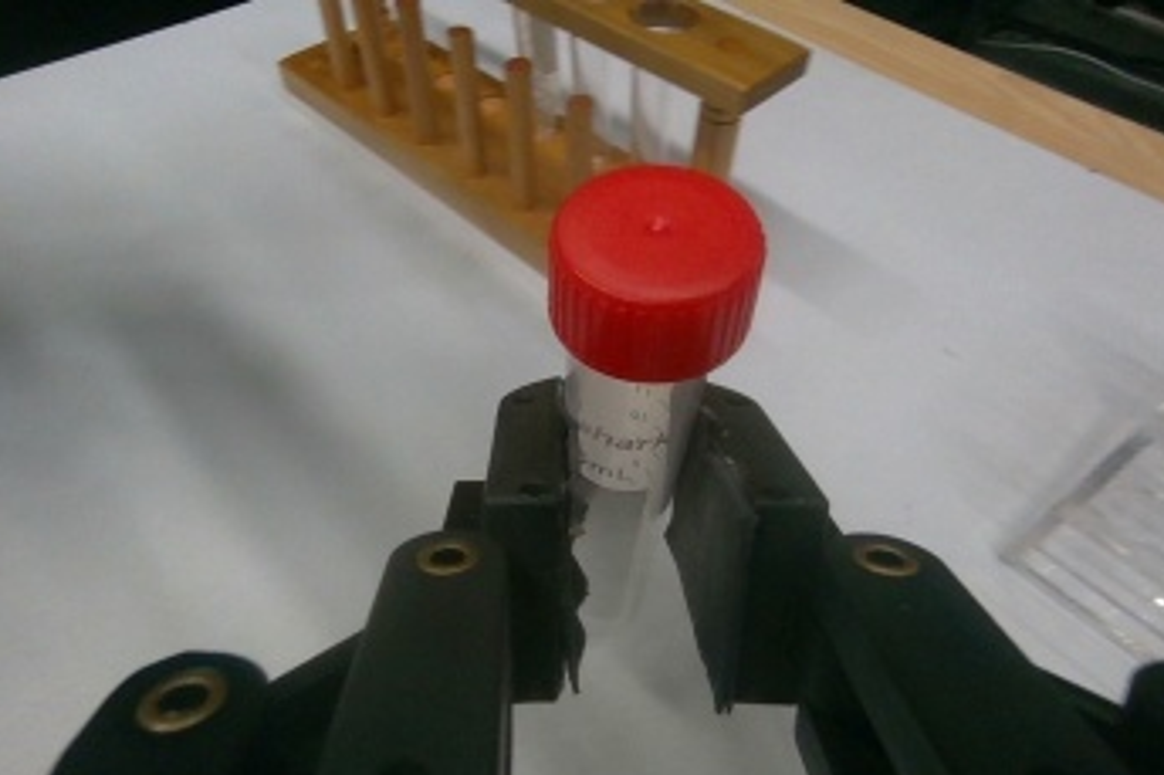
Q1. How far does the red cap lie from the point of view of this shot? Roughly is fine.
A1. ~3in

